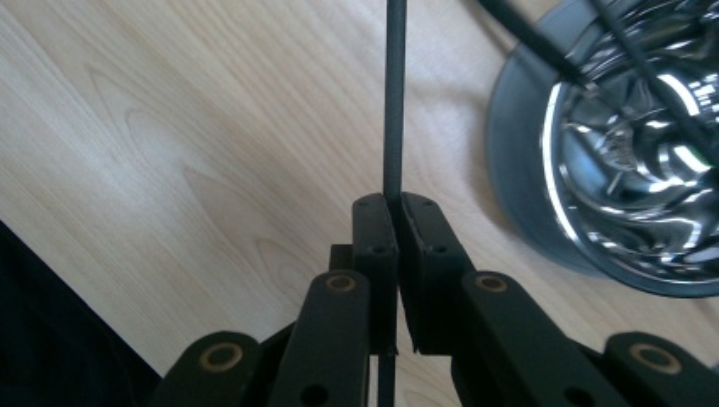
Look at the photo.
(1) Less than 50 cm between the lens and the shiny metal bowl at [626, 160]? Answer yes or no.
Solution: Yes.
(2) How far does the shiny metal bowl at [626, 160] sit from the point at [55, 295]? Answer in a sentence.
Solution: The actual distance between the point at [55, 295] and the shiny metal bowl at [626, 160] is close to 33.5 cm.
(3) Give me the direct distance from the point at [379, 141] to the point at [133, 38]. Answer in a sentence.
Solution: Measured point to point, the point at [379, 141] and the point at [133, 38] are 14.1 cm apart.
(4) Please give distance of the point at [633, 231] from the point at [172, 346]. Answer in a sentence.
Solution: The direct distance between the point at [633, 231] and the point at [172, 346] works out to 26.5 cm.
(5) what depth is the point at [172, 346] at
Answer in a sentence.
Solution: The estimated depth of the point at [172, 346] from the camera is 21.8 cm.
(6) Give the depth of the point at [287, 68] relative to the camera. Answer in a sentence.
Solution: The point at [287, 68] lies at roughly 19.5 cm from the camera.
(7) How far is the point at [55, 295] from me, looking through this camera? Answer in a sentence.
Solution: The distance between the lens and the point at [55, 295] is 22.2 cm.
